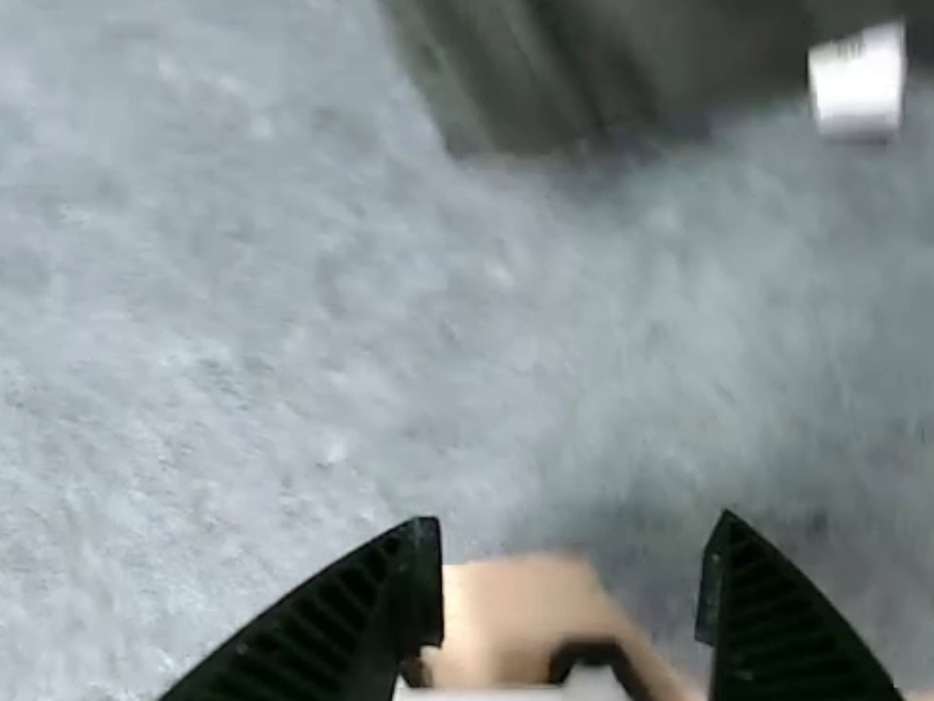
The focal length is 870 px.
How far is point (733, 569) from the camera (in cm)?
11.5
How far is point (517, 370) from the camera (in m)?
0.191
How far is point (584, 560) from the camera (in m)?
0.214
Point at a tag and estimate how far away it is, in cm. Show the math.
Position in the image: (856, 77)
Edges: (857, 35), (857, 138)
Apparent size = 138 - 35 = 103 px
Real size ≈ 1.9 cm
Depth = focal length * real size / apparent size = 870 * 1.9 / 103 = 16.0 cm
